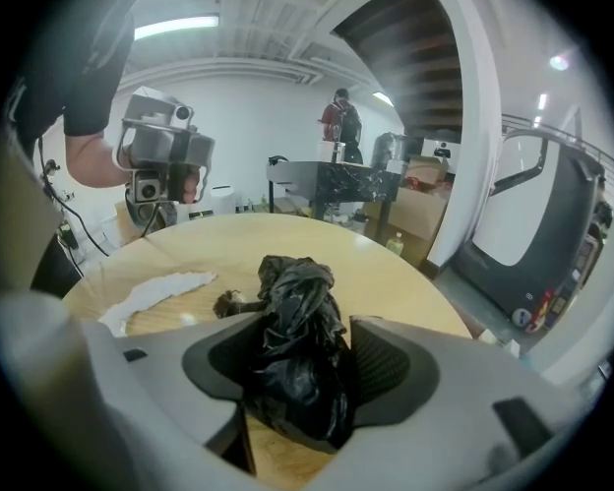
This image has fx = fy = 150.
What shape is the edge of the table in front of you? Rounded, like a circle.
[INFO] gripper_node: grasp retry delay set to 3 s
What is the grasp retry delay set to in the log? The grasp retry delay is set to 3 s.
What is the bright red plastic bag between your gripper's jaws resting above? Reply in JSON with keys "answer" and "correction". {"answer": "a light wooden table", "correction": "the plastic bag is black, not bright red"}
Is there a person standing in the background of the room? Yes, there is.
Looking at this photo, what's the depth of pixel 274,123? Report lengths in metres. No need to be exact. 2.2
